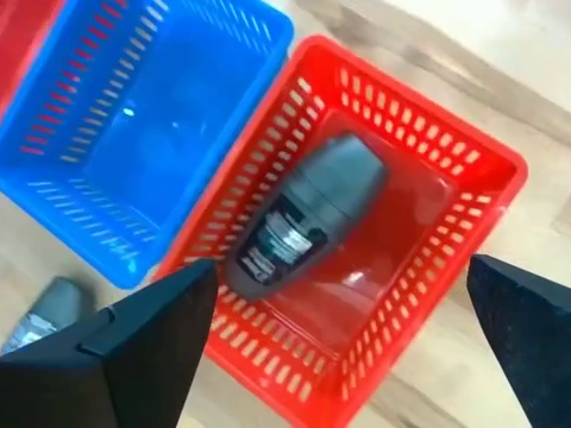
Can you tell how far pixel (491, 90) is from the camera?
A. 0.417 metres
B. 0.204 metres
B
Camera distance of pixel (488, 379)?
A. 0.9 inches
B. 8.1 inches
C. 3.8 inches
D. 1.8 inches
B
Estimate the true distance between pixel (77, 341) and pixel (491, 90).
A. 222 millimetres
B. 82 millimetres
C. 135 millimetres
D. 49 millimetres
A
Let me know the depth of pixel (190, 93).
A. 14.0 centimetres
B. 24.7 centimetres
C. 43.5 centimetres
B
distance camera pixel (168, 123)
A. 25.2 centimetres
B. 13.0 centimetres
A
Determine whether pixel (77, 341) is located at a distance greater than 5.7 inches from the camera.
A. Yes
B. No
B
